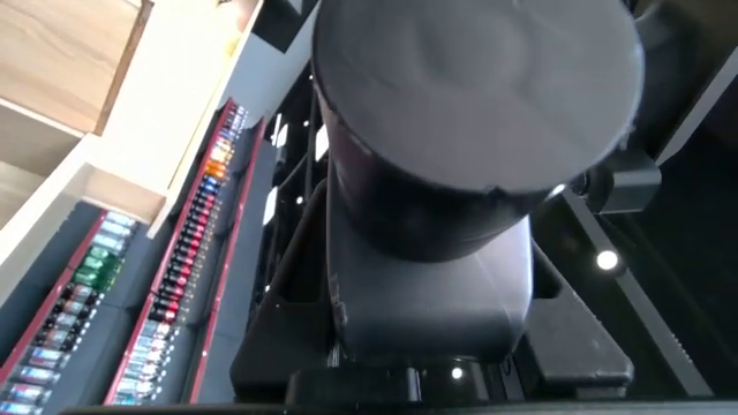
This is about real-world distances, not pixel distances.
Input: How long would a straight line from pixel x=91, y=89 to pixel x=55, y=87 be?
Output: About 5.9 cm.
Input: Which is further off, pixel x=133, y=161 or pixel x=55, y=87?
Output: Pixel x=133, y=161.
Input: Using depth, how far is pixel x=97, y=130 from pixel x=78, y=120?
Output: About 3.4 cm.
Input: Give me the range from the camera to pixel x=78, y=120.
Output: About 71.5 cm.
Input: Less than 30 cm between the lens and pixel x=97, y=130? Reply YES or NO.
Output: NO.
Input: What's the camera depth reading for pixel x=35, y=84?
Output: About 66.5 cm.
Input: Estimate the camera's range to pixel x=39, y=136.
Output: About 70.4 cm.
